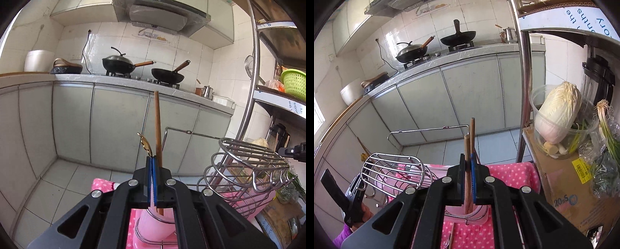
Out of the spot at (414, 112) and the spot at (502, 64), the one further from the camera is the spot at (414, 112).
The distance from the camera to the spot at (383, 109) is 92 centimetres.
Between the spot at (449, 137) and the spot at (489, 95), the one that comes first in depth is the spot at (489, 95).
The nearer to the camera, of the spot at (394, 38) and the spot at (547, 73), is the spot at (547, 73).
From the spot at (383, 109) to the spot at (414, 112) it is 35 centimetres.
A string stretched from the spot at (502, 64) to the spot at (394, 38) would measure 130 centimetres.
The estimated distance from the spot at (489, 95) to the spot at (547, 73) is 51 centimetres.
